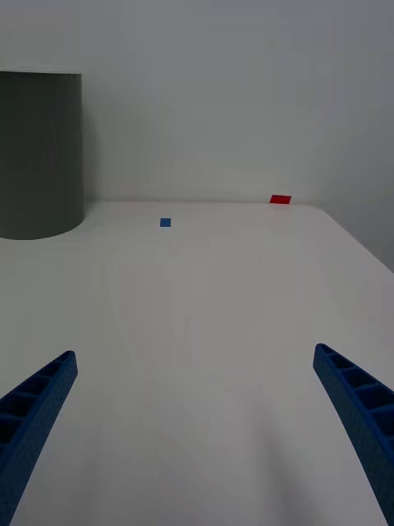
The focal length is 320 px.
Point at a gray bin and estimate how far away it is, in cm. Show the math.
Location: (37, 155)
Opposite edges: (42, 73), (42, 237)
Size in pixels = 237 - 73 = 164 px
True size ≈ 22.7 cm
Distance from the camera = focal length * true size / size in pixels = 320 * 22.7 / 164 = 44.3 cm
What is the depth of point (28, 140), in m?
0.423
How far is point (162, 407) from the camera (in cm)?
26.3
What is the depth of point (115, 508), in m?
0.200
